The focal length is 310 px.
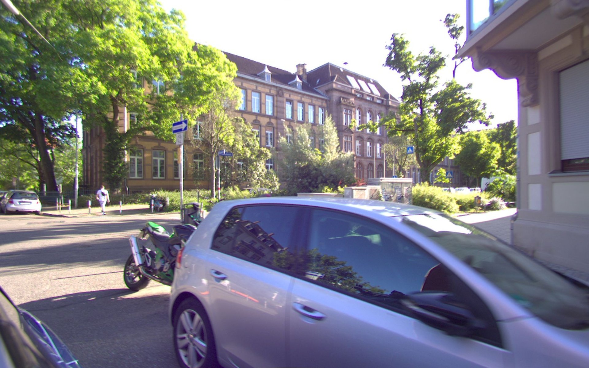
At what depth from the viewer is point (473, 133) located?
30.0 metres

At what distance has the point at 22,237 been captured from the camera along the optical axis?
933 cm

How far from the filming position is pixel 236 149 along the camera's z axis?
30.7 meters

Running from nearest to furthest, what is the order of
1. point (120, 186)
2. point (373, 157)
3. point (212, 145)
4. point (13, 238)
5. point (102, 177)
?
point (13, 238), point (212, 145), point (120, 186), point (102, 177), point (373, 157)

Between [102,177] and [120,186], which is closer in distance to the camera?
[120,186]

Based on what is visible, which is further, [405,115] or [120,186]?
[120,186]

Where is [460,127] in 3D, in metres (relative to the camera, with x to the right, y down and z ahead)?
(8.80, -2.79, 15.74)

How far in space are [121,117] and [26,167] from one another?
25.9 m

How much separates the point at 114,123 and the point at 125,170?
3997 mm

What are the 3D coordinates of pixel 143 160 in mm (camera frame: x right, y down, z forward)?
(-18262, -2759, 38236)

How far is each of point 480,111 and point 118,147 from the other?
1012 inches

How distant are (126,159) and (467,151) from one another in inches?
1308

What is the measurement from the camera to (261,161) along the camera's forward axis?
33.7 meters

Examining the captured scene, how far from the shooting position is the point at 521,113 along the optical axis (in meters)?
6.45

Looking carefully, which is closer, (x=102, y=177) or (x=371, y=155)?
(x=102, y=177)

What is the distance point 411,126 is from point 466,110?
8.48m

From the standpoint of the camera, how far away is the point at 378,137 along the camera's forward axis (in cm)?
5710

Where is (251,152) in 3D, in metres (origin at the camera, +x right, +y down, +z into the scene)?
(-4.13, -3.22, 33.14)

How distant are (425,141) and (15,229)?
2293 cm

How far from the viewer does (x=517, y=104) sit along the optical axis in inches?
255

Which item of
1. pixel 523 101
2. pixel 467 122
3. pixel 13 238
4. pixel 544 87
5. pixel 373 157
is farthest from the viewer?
pixel 373 157

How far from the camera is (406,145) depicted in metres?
40.0

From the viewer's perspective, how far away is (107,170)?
84.5ft
